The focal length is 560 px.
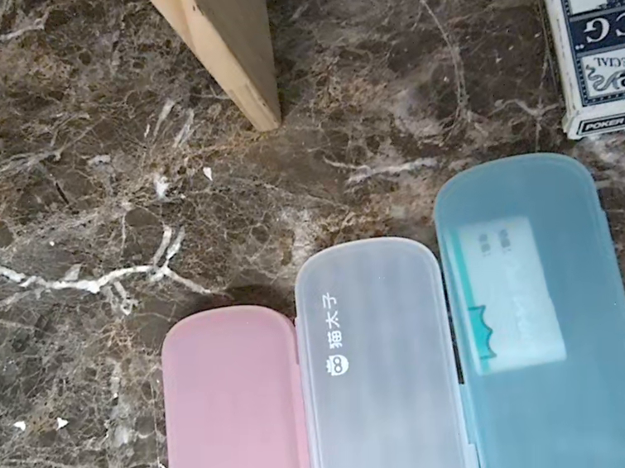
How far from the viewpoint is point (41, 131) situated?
14.07 inches

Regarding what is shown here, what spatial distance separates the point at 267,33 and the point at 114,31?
4.31 inches

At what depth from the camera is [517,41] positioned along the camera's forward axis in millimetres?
306

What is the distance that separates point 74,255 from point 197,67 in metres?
0.133

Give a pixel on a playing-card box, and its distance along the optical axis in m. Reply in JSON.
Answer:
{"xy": [623, 19], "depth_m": 0.278}

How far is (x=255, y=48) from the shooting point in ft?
0.946

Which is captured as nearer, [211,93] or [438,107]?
[438,107]

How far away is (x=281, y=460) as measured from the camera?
0.280 metres

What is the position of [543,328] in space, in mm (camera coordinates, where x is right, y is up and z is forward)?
(106, -41, 265)

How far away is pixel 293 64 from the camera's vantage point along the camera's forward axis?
1.080 feet

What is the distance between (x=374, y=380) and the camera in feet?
0.910

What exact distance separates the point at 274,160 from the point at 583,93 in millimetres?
160

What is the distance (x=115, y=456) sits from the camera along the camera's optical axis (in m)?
0.313

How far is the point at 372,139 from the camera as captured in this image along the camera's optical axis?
0.313 m

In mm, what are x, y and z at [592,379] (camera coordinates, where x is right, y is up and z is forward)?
(124, -61, 258)

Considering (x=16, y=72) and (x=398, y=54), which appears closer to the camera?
(x=398, y=54)

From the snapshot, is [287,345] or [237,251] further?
[237,251]

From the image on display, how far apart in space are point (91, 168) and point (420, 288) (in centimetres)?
21.4
